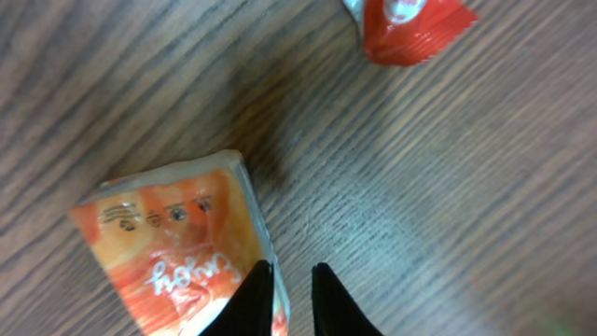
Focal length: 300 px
How far is the packet at pixel 171,224 in front of your fingers, counting only the direction they point? Answer in cm. 2.0
Left/right offset of the packet at pixel 171,224 with respect to the end effector? Answer in cm. left: 4.6
